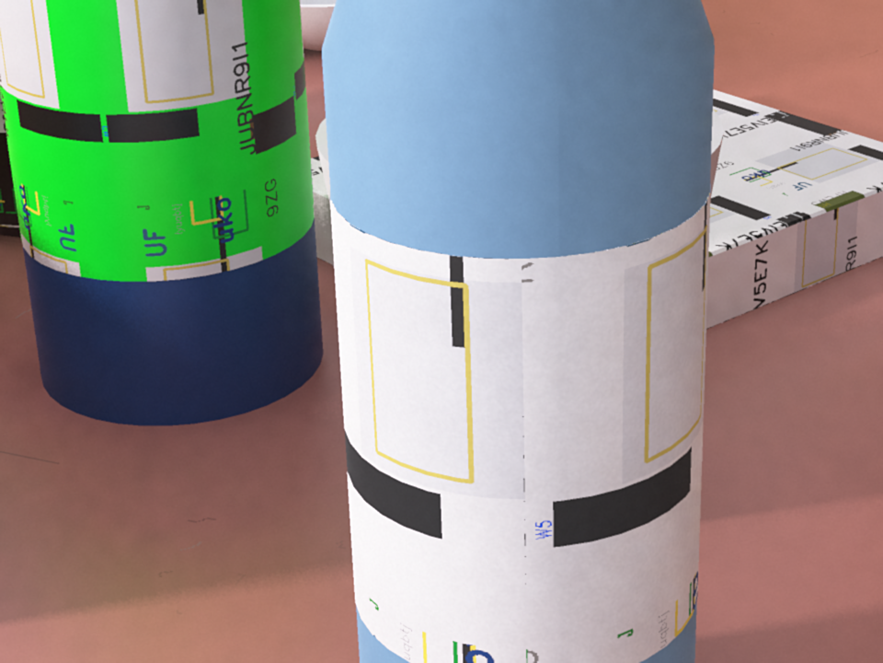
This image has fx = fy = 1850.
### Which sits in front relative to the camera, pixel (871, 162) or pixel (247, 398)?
pixel (247, 398)

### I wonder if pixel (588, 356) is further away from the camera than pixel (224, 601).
No

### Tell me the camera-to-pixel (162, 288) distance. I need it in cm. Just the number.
45.2

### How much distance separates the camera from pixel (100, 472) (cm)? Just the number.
44.8

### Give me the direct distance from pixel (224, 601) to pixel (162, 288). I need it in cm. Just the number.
9.1

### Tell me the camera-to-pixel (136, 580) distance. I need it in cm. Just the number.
40.4

